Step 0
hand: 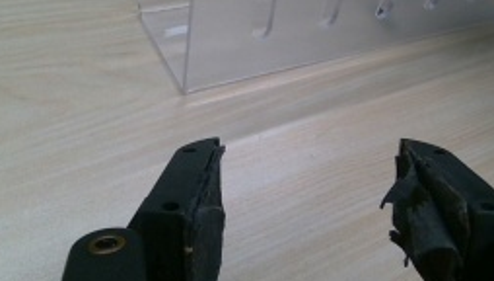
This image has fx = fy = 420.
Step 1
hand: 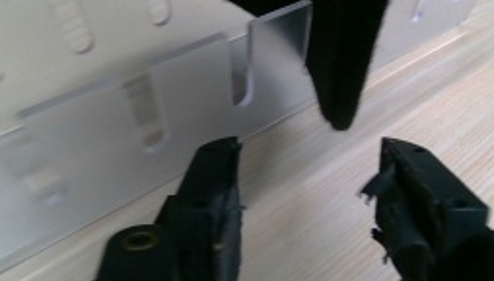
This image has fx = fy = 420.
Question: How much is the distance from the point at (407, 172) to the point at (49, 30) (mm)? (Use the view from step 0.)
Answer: Somewhere around 195 mm.

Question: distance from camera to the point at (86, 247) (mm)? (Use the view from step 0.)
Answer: About 70 mm from the camera.

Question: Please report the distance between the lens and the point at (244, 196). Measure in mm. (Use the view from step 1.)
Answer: Depth: 186 mm.

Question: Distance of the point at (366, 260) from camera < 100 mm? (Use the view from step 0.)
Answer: No.

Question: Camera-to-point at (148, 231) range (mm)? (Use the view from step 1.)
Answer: It's about 75 mm away.

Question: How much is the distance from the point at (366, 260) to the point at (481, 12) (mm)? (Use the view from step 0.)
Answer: That's roughly 206 mm.

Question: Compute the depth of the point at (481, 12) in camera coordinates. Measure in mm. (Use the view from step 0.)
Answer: Maybe 279 mm.

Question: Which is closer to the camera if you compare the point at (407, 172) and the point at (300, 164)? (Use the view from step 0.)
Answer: The point at (407, 172).

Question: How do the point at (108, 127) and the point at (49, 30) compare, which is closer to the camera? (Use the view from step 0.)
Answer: The closer one is the point at (108, 127).

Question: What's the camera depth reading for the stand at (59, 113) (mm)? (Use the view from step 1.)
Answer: About 120 mm from the camera.

